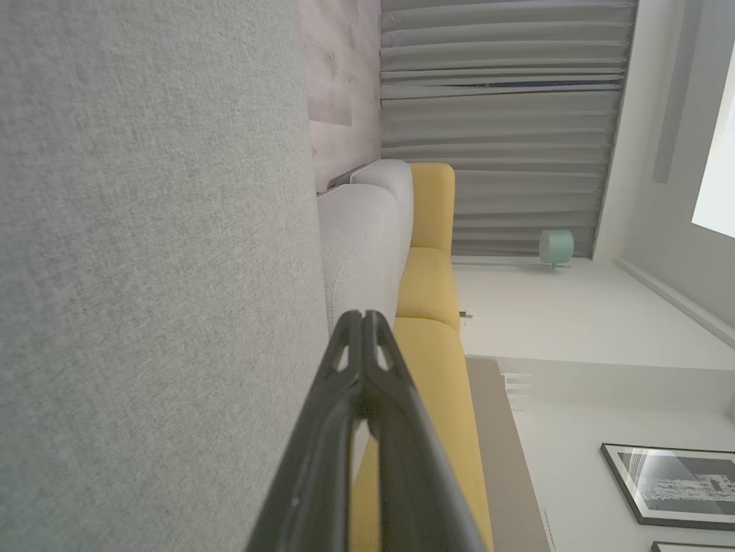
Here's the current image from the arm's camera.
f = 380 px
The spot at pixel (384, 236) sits 112 centimetres from the camera.
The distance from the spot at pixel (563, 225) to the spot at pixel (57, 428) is 407 centimetres.
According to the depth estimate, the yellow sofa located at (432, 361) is 143 centimetres from the camera.
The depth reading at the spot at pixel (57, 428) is 11 centimetres.
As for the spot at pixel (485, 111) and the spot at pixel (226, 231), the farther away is the spot at pixel (485, 111).
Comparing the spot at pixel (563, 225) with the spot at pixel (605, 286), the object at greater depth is the spot at pixel (563, 225).
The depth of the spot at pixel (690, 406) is 195 centimetres.
